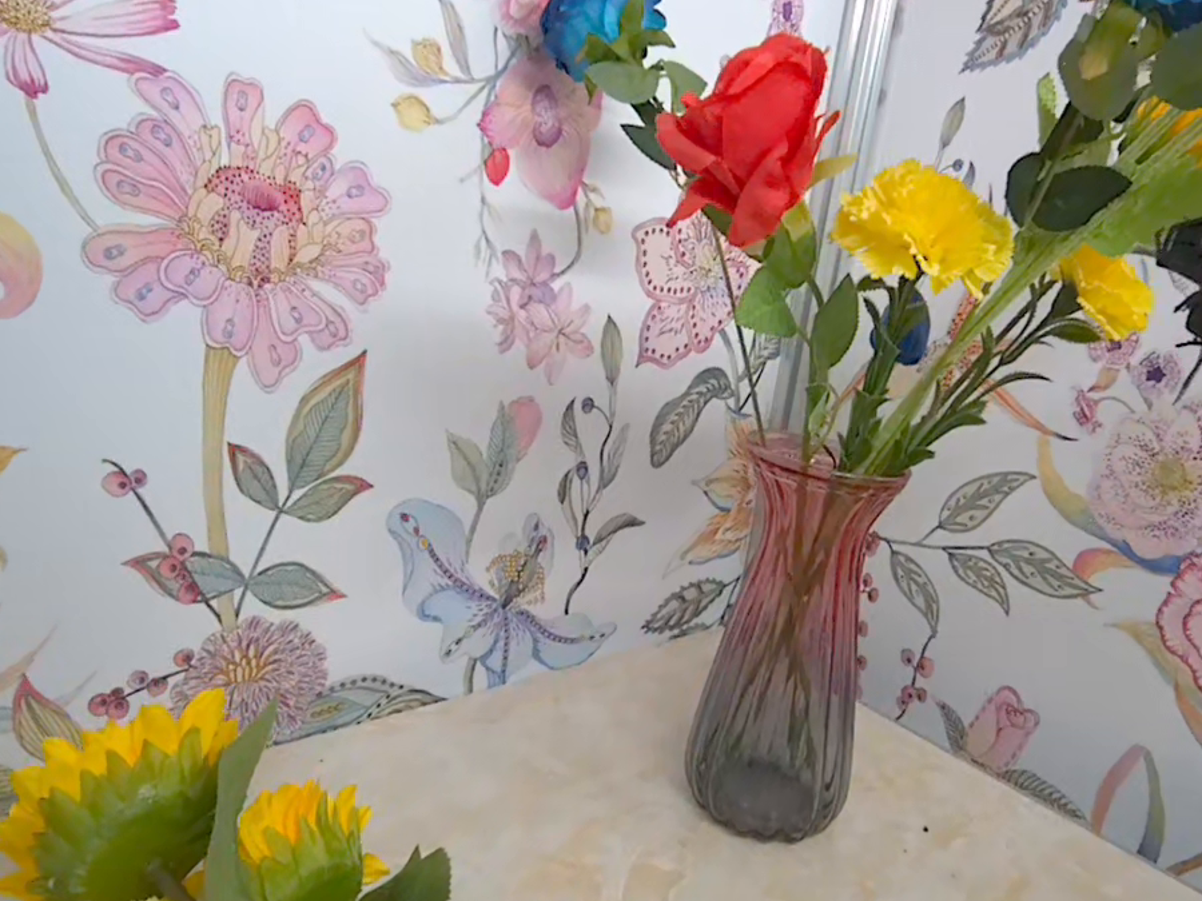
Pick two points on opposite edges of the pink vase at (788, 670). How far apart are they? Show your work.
Actual size ≈ 20.9 cm
Edges: (753, 836), (831, 469)
Apparent size = √((831 - 753)² + (836 - 469)²) = 375 px
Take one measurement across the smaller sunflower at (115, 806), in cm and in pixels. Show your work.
Actual size ≈ 5.9 cm
Edges: (89, 732), (146, 892)
Apparent size = √((146 - 89)² + (892 - 732)²) = 170 px
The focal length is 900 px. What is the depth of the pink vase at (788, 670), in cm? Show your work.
Depth = focal length × actual size / apparent size = 900 × 20.9 / 375 = 50.2 cm
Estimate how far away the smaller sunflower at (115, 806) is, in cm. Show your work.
Depth = focal length × actual size / apparent size = 900 × 5.9 / 170 = 31.2 cm
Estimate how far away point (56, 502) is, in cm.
44.5
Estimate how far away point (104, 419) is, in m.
0.45
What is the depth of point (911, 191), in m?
0.39
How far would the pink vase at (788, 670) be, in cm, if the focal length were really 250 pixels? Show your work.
Depth = focal length × actual size / apparent size = 250 × 20.9 / 375 = 13.9 cm
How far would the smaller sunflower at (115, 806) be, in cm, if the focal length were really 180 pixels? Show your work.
Depth = focal length × actual size / apparent size = 180 × 5.9 / 170 = 6.2 cm
